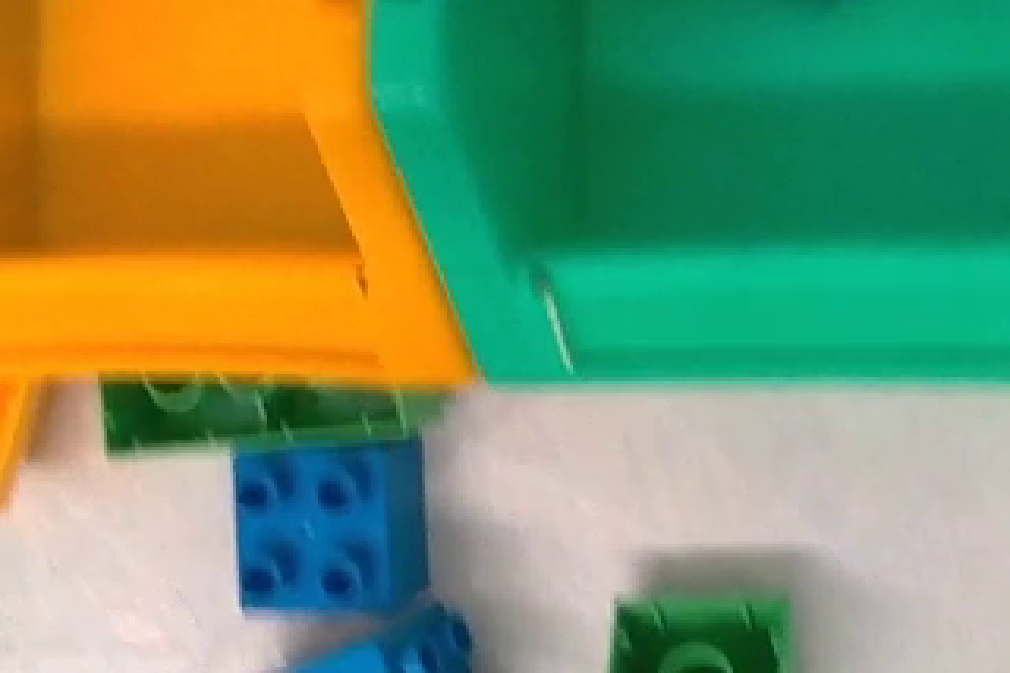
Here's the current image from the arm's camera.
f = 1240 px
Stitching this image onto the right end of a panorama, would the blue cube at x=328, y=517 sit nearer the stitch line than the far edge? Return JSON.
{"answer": "yes"}

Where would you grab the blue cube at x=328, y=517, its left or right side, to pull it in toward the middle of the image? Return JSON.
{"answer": "right"}

